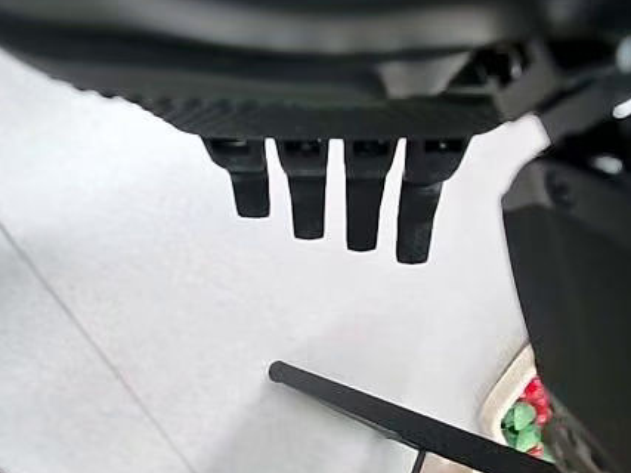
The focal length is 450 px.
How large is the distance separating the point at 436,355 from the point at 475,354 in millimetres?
140

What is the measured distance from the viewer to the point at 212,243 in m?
0.64

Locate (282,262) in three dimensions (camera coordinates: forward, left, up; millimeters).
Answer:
(703, 51, -41)

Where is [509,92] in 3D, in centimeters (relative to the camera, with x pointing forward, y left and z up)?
(6.4, -2.7, 2.0)

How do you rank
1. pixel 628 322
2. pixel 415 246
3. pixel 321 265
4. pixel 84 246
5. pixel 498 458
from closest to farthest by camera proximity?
1. pixel 628 322
2. pixel 415 246
3. pixel 498 458
4. pixel 84 246
5. pixel 321 265

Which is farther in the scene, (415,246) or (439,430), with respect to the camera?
(439,430)

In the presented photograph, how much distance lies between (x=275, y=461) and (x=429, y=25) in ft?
2.34

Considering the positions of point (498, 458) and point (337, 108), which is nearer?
point (337, 108)

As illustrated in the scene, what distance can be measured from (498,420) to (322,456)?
0.42 meters

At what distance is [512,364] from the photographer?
1.05 m

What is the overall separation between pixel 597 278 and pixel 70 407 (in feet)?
1.95

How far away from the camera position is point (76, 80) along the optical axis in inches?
2.41

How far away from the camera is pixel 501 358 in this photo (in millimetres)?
1054

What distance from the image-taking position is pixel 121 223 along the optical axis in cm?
56.8

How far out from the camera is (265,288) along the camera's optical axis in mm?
679

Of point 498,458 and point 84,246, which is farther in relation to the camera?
point 84,246

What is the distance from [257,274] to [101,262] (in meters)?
0.21

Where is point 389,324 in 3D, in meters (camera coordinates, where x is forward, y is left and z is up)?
(0.827, -0.140, -0.166)

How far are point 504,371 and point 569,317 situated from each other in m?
1.12

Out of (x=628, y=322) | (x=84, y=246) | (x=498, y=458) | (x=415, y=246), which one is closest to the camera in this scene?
(x=628, y=322)

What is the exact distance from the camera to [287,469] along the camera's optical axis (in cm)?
66.9

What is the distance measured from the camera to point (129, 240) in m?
0.57

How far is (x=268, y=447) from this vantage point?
2.144 feet
